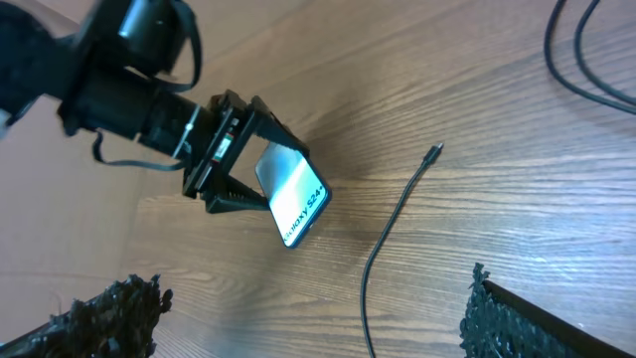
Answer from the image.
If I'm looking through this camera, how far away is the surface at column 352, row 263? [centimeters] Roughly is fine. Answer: 41 centimeters
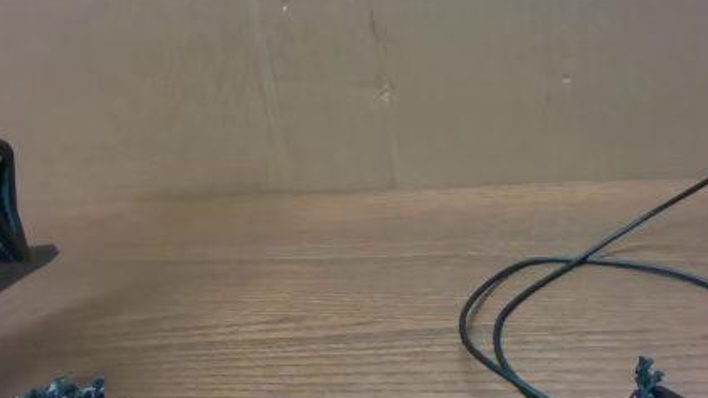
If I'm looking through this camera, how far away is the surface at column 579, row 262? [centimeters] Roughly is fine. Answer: 45 centimeters
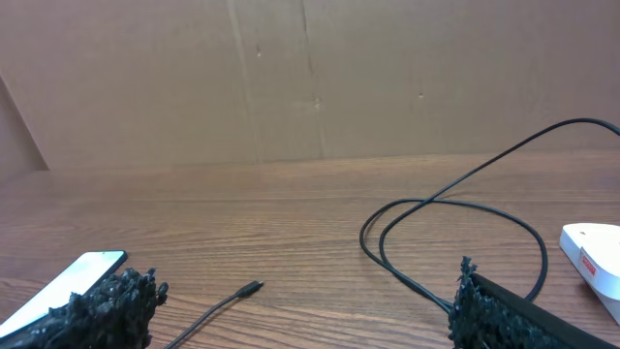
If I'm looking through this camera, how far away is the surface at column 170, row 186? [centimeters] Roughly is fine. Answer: 66 centimeters
